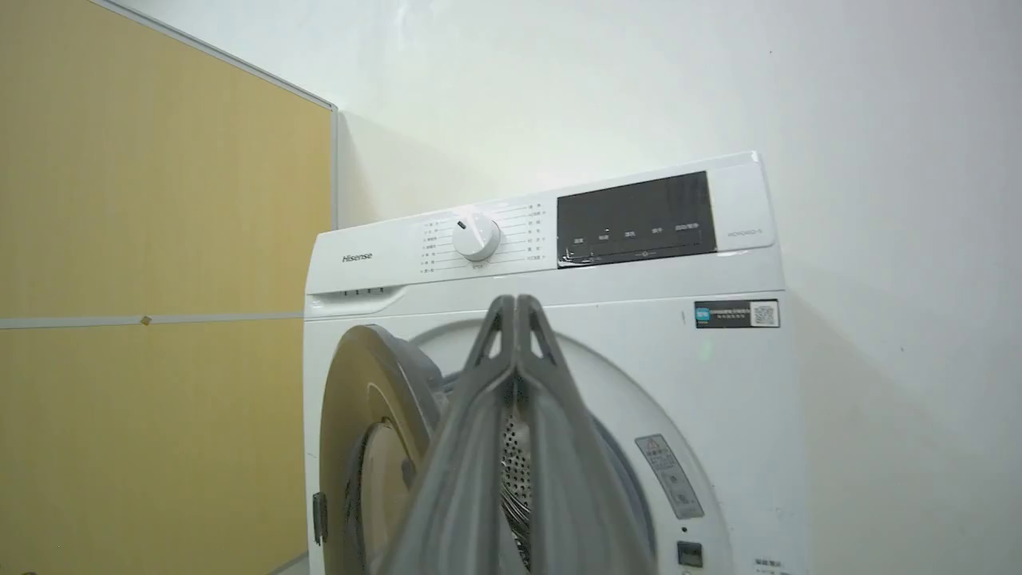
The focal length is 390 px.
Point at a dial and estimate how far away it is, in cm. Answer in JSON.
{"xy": [475, 237], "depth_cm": 45.8}
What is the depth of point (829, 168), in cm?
67.5
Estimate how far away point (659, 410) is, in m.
0.38
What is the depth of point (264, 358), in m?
1.02
